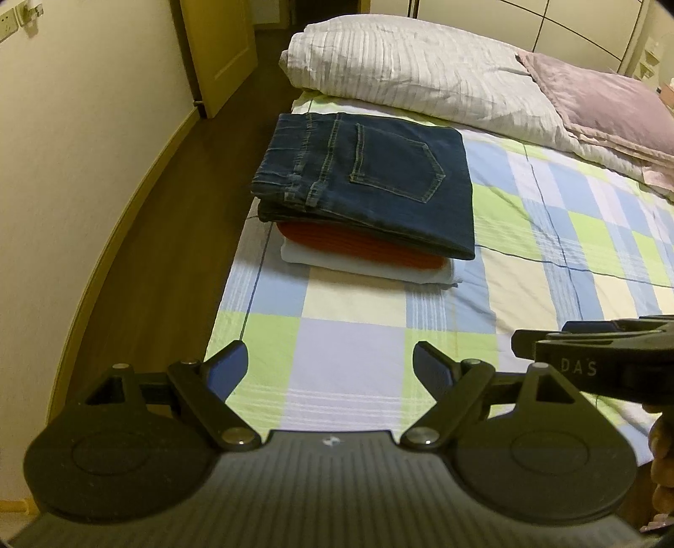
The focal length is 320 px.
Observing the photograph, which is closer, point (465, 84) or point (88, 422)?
point (88, 422)

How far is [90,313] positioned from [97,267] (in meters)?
0.193

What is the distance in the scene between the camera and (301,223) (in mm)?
444

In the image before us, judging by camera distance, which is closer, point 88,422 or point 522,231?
point 88,422

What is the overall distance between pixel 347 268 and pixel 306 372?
0.537 ft

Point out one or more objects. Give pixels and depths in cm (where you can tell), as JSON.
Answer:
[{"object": "mauve pillow", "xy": [603, 106]}, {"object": "checked sheet", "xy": [346, 350], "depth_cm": 42.6}, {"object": "white striped duvet", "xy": [421, 68], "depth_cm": 65.0}, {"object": "yellow door", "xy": [223, 51]}, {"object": "red garment", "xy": [358, 243], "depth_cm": 45.6}]

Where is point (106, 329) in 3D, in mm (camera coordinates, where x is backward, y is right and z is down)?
(-1040, -912, 155)

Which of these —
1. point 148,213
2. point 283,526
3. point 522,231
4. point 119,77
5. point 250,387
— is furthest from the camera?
point 148,213

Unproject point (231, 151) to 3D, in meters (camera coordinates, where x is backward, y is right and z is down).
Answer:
(-1.507, -0.533, -0.732)

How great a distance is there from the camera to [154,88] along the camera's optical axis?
3.659 feet

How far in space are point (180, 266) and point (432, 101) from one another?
1.066 m

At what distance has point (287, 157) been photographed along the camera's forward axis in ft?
1.378

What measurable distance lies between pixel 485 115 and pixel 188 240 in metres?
1.177

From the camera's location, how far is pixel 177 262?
1.185m

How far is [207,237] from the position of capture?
1.241 meters

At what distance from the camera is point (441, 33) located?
829 millimetres

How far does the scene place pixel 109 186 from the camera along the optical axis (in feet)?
3.433

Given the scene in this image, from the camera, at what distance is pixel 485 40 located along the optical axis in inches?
35.41
